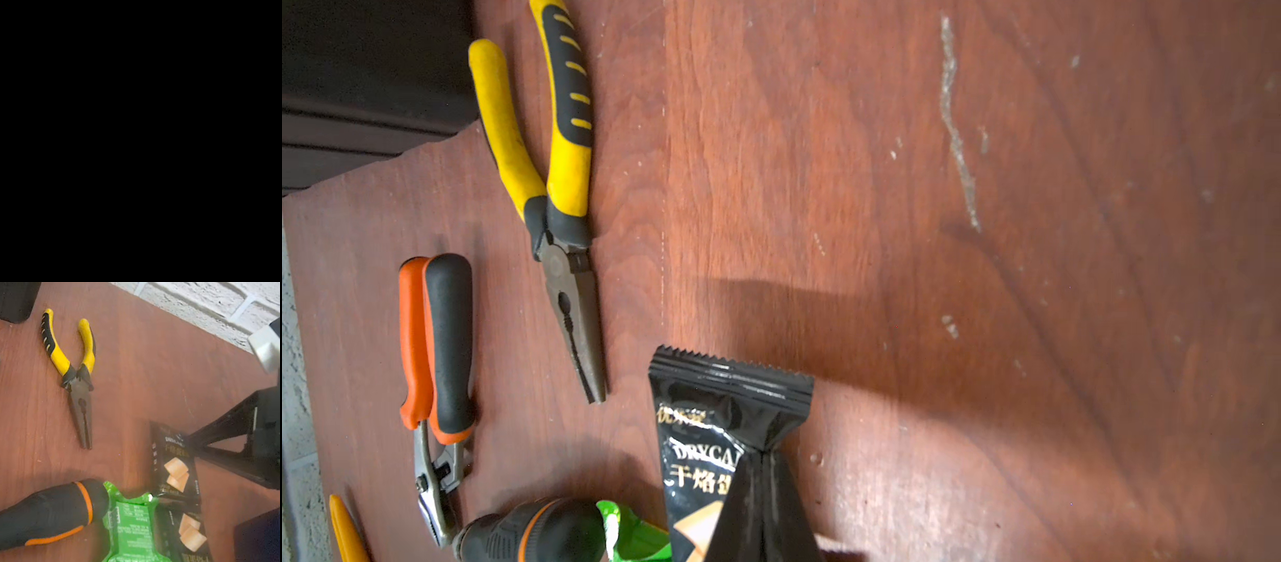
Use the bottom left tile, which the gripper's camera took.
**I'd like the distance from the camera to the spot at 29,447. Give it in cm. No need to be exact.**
24 centimetres

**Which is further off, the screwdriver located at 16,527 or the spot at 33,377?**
The spot at 33,377

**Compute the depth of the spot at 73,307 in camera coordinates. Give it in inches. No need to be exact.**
15 inches

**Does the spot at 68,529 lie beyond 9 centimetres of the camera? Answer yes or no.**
Yes

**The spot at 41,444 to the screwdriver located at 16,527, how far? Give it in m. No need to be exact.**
0.09 metres

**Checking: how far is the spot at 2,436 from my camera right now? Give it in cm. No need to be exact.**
23 centimetres

